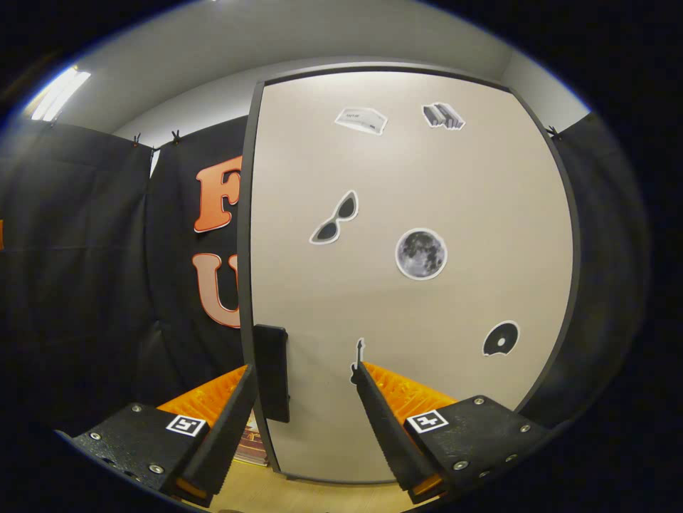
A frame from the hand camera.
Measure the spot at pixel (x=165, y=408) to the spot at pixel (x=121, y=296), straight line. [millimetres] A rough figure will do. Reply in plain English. I'd say 970mm.
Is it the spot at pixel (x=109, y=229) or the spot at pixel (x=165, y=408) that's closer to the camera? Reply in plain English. Pretty sure it's the spot at pixel (x=165, y=408).
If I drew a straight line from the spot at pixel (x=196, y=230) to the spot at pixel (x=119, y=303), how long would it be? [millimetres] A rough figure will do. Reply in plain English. 507mm or so.
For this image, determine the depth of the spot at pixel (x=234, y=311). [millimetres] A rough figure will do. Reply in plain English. About 789mm from the camera.
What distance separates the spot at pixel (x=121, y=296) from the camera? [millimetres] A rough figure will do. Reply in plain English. Somewhere near 587mm.
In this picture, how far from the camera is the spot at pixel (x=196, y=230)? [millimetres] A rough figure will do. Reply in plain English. Around 828mm.
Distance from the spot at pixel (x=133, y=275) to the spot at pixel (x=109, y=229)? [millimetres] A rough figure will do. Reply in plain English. roughly 288mm
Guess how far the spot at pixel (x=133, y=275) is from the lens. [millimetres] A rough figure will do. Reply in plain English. Somewhere near 679mm.
